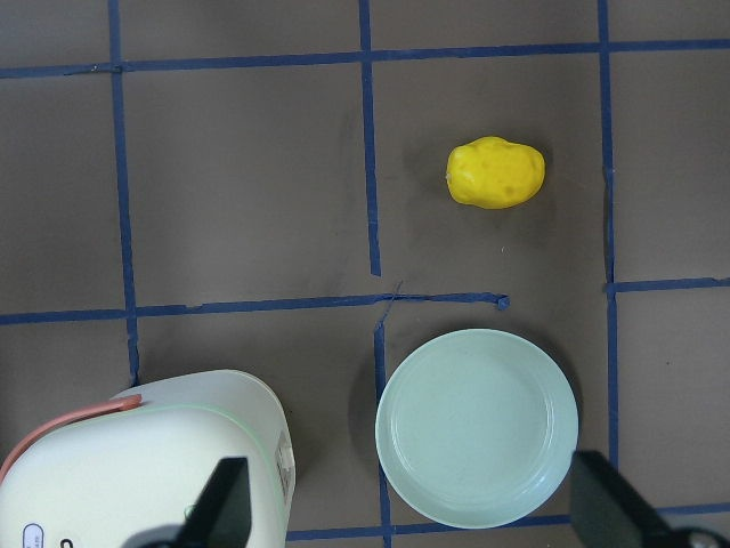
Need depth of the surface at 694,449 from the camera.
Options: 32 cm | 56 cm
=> 56 cm
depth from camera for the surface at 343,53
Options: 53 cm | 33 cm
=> 53 cm
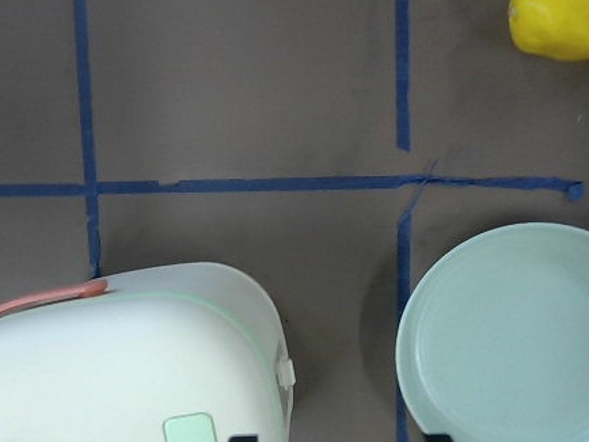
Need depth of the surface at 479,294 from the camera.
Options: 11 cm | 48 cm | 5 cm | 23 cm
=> 48 cm
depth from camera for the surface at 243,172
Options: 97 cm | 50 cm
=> 50 cm
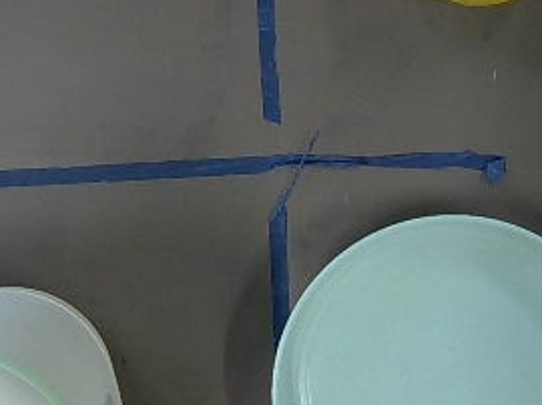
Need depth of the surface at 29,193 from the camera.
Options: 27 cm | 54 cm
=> 54 cm
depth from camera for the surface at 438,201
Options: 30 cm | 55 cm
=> 55 cm
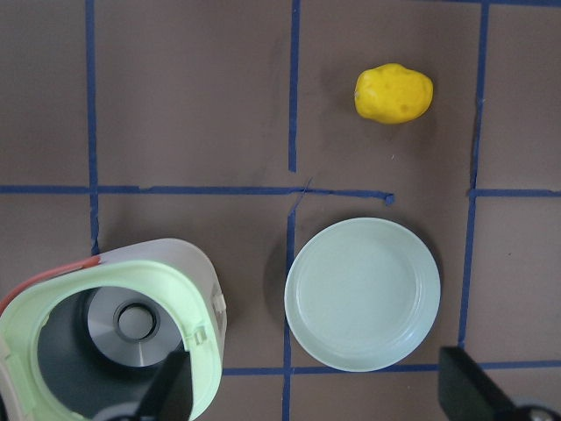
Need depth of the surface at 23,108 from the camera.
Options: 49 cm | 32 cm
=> 49 cm
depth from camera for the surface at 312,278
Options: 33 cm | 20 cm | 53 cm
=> 53 cm
